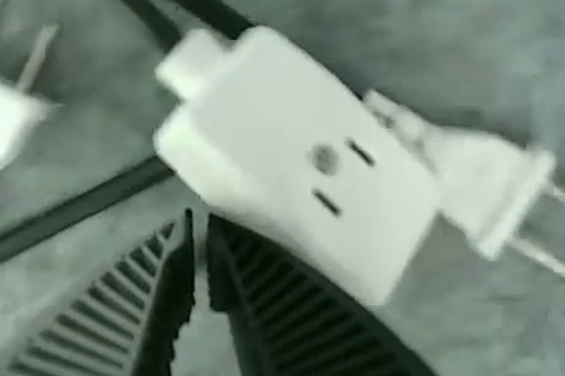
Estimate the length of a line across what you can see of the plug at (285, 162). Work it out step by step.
Physical size ≈ 3.1 cm
Edges: (244, 225), (339, 82)
Size in the image = sqrt((339 - 244)^2 + (225 - 82)^2) = 172 px
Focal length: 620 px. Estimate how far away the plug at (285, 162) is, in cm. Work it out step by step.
Distance = focal length * physical size / size in the image = 620 * 3.1 / 172 = 11.2 cm
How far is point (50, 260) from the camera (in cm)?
13.9
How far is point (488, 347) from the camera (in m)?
0.137
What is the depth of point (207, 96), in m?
0.105
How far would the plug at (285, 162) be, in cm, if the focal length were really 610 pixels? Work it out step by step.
Distance = focal length * physical size / size in the image = 610 * 3.1 / 172 = 11.0 cm
